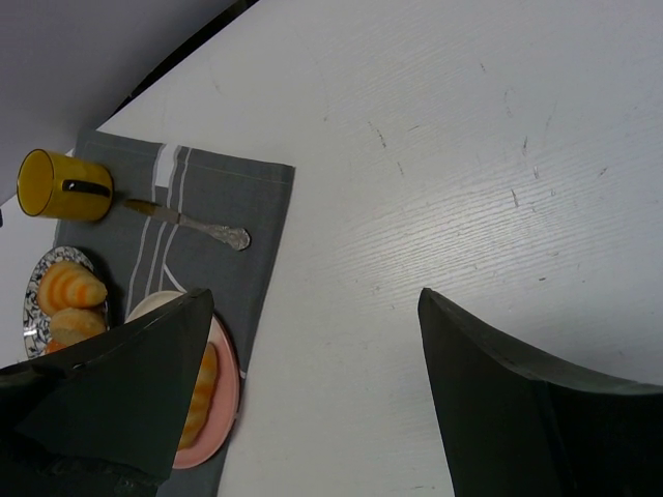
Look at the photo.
breadth of the yellow mug at (60, 186) (cm): 8.2
the blue-patterned plate at (35, 321) to the yellow mug at (60, 186) straight line (cm): 25.3
the yellow mug at (60, 186) depth (from camera) (cm): 50.9
the yellow mug at (60, 186) measured length (cm): 12.0
